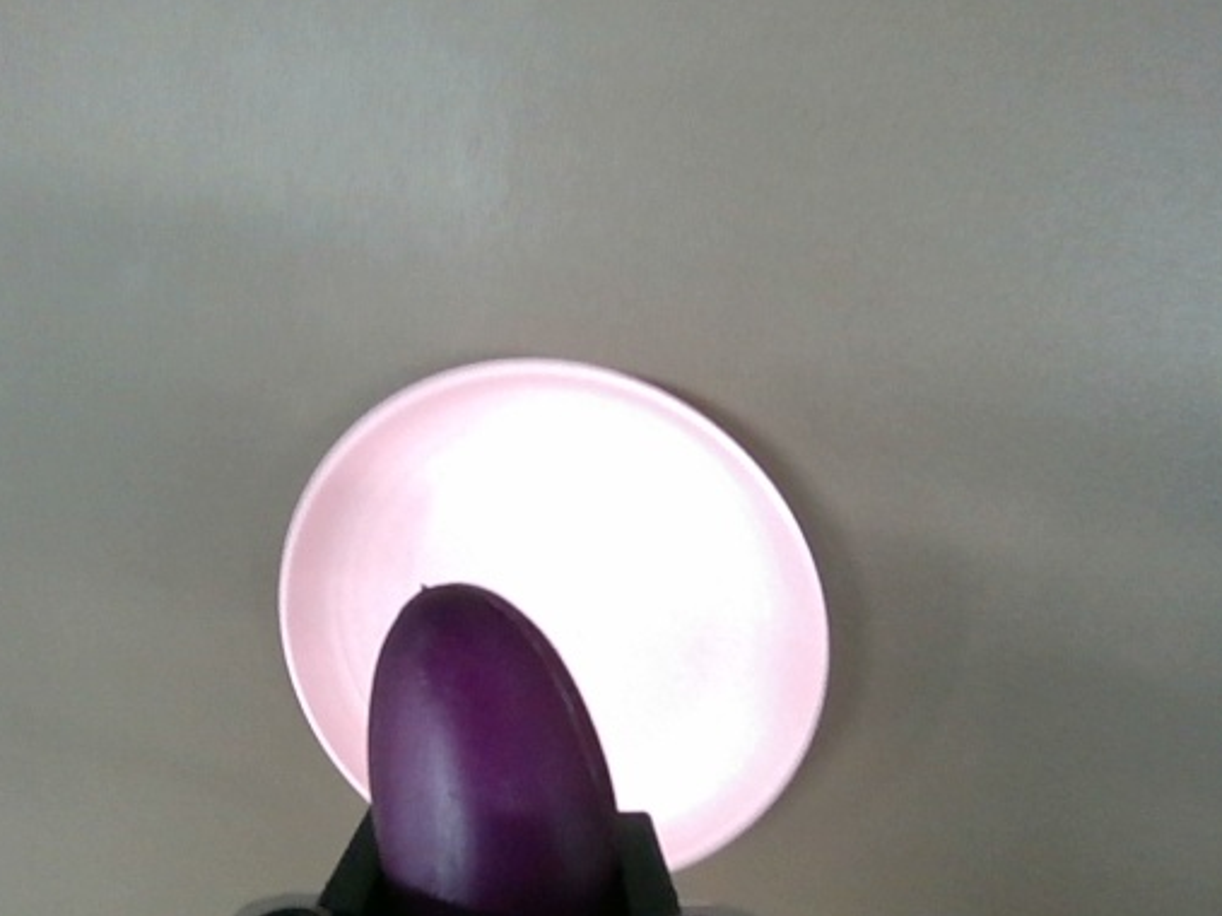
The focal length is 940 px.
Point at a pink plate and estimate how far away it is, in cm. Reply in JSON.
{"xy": [707, 558], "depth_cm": 32.6}
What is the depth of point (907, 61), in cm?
28.2
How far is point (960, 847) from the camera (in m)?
0.346
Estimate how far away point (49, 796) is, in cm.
43.2
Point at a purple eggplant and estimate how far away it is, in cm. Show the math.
Position in the image: (478, 750)
Edge pixels: (378, 853), (617, 843)
Size in the image = sqrt((617 - 378)**2 + (853 - 843)**2) = 239 px
Actual size ~ 3.4 cm
Depth = focal length * actual size / size in the image = 940 * 3.4 / 239 = 13.4 cm
